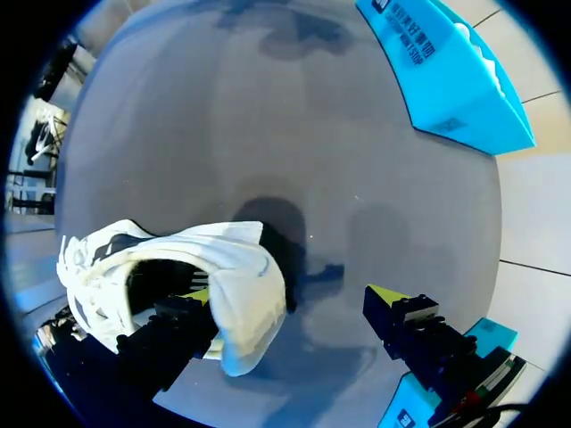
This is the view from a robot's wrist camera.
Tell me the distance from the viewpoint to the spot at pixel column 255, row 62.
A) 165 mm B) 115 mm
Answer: A
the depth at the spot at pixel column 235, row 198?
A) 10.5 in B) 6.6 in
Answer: B
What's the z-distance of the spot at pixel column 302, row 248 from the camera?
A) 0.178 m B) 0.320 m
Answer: A
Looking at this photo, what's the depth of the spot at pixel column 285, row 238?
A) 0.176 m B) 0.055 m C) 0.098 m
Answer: A
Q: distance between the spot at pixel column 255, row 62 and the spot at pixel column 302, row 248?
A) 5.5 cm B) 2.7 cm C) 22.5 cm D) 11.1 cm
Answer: C
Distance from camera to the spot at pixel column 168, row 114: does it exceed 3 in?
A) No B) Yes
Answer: B
